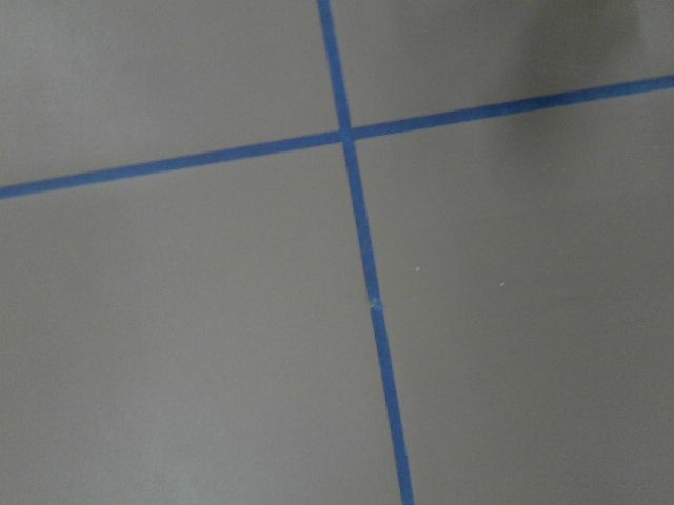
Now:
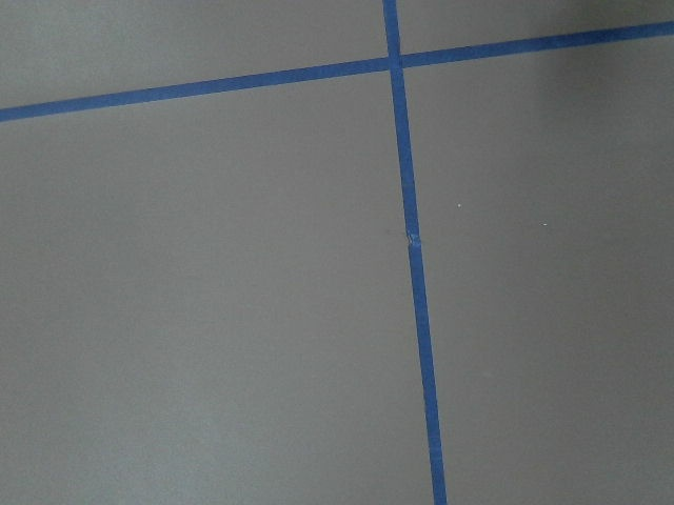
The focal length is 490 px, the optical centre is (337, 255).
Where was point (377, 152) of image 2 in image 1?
[335, 221]
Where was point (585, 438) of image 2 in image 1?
[549, 486]
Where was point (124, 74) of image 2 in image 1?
[85, 156]
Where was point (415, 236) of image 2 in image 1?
[376, 300]
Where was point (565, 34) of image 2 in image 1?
[509, 100]
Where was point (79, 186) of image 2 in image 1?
[48, 267]
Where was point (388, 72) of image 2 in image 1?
[340, 144]
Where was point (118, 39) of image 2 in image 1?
[77, 123]
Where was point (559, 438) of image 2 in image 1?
[525, 487]
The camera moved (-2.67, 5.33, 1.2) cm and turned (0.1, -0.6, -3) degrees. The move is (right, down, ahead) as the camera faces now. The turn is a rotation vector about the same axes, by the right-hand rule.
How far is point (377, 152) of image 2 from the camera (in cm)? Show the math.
Match in image 1: (335, 221)
Lens distortion: small
With the camera's turn undone = (335, 221) rotated by (-0.1, 0.6, 3) degrees = (342, 222)
Shift in y = 222 - 152 = 70 px
Pixels from centre = 222 - 255 = -33 px
Depth = (focal length * move down - pixels from centre * move ahead) / shift = (490 * 5.33 - (-33) * 1.2) / 70 = (2611.7 - (-39.6)) / 70 = 2651.3 / 70 = 37.9 cm
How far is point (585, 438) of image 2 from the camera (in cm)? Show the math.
Match in image 1: (549, 486)
Lens distortion: small
With the camera's turn undone = (549, 486) rotated by (-0.1, 0.6, 3) degrees = (543, 499)
Shift in y = 499 - 438 = 61 px
Pixels from centre = 499 - 255 = 244 px
Depth = (focal length * move down - pixels from centre * move ahead) / shift = (490 * 5.33 - 244 * 1.2) / 61 = (2611.7 - 292.8) / 61 = 2318.9 / 61 = 38.0 cm
